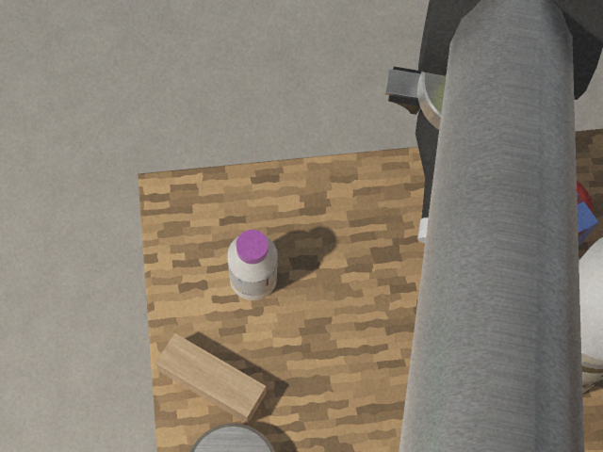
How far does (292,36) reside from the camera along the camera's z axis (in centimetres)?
213.0

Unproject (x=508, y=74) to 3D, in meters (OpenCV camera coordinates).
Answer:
(0.113, -0.083, 0.555)

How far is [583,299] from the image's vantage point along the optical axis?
0.80 m

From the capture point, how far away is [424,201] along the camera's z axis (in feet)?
2.84

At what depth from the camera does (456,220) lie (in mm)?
485

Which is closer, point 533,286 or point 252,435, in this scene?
point 533,286

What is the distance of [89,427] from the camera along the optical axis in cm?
181.8

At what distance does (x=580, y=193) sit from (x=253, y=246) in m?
0.33

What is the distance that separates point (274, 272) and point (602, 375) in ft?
1.05

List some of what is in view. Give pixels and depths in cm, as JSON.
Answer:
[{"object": "block", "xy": [211, 378], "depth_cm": 96.6}]

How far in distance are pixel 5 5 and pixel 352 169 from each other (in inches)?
51.63

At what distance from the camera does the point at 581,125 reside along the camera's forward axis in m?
2.07

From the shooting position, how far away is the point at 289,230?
41.73 inches

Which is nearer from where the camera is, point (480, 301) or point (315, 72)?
point (480, 301)

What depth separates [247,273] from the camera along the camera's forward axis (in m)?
0.96

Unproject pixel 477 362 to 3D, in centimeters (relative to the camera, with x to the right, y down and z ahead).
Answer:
(7.1, 5.5, 41.4)

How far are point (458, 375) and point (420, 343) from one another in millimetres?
39

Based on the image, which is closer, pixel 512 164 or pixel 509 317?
pixel 509 317
